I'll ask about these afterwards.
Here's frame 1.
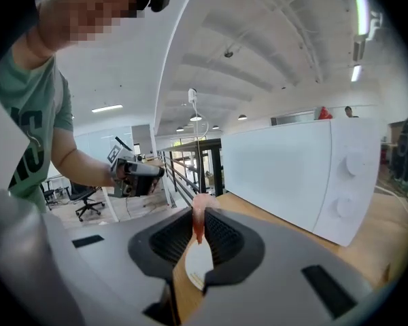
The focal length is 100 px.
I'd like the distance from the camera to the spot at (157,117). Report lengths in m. 3.20
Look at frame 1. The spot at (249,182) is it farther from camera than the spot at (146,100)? No
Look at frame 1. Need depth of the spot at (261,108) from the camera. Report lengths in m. 5.57
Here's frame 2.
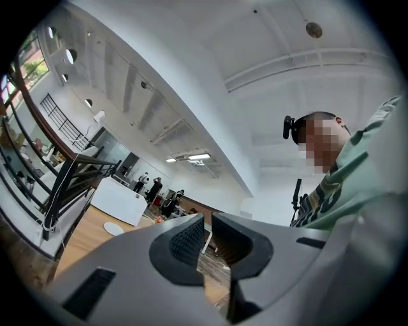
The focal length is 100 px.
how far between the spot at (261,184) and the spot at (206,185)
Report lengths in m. 2.55
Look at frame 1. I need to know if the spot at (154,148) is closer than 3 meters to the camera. No
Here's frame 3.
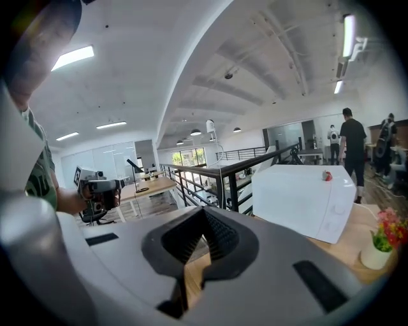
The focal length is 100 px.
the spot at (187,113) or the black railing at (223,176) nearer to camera black railing at (223,176)
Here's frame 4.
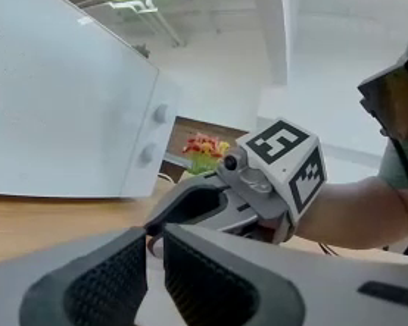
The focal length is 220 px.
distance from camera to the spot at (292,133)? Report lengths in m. 0.24
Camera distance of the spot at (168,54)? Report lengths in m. 3.82
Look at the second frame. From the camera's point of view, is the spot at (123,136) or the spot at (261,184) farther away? spot at (123,136)
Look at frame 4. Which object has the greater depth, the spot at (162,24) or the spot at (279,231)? spot at (162,24)
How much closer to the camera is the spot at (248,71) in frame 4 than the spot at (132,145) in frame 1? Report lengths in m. 0.74
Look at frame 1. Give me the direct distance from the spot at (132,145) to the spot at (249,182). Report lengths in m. 5.20
